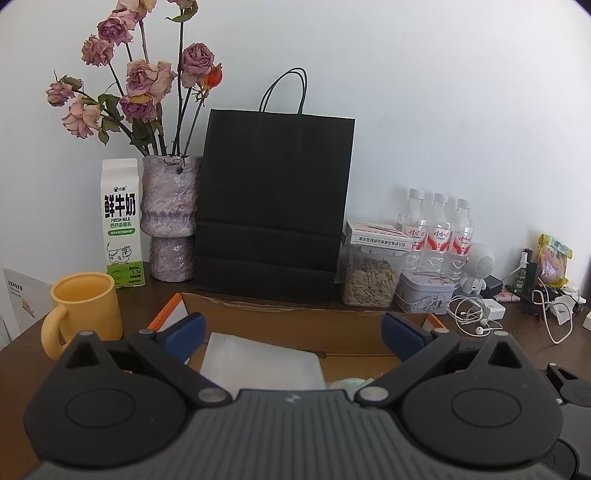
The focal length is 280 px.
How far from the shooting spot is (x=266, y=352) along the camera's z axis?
18.4cm

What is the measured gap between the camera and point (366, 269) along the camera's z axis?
471mm

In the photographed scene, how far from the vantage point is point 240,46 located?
468 millimetres

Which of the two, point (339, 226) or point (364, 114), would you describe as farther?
point (364, 114)

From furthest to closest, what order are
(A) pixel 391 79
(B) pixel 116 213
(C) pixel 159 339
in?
(A) pixel 391 79 → (B) pixel 116 213 → (C) pixel 159 339

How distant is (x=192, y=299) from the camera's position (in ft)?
1.04

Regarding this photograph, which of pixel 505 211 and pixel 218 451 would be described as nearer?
pixel 218 451

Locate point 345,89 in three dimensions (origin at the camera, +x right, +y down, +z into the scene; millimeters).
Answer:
(107, -323, 493)

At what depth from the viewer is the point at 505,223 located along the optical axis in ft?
1.82

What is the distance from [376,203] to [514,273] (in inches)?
18.02

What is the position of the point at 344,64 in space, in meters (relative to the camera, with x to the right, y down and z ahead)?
(0.106, -0.380, 0.477)

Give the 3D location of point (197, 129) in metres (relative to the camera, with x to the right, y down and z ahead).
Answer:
(-0.200, -0.243, 0.507)

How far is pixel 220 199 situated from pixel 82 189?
445 mm

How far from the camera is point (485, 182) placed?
0.53 m

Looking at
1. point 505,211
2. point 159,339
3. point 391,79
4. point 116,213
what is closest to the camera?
point 159,339

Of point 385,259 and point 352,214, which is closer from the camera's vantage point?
point 385,259

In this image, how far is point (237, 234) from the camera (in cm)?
46.7

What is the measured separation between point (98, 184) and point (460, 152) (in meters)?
0.87

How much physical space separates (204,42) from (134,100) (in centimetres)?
28.3

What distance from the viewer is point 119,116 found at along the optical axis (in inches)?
15.94

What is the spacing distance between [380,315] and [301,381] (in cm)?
19.0

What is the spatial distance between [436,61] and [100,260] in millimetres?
968

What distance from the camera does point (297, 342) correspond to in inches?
13.17
